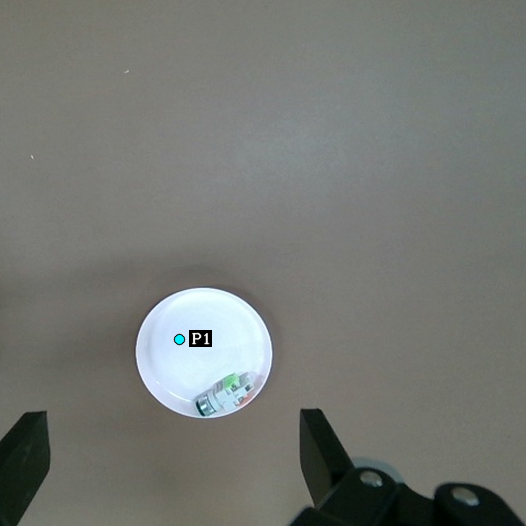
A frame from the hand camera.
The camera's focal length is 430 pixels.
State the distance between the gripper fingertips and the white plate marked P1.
Roughly 0.428 m.
